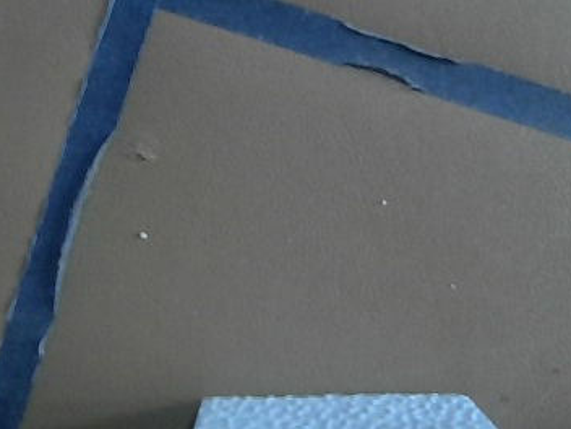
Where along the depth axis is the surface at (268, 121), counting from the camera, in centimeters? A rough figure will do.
17 cm
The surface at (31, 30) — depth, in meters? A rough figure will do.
0.16 m
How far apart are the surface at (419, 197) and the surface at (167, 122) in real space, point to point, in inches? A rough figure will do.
2 in
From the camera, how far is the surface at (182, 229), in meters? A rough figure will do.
0.17 m
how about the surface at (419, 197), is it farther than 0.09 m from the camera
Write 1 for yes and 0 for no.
1
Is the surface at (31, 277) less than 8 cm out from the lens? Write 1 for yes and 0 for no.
0
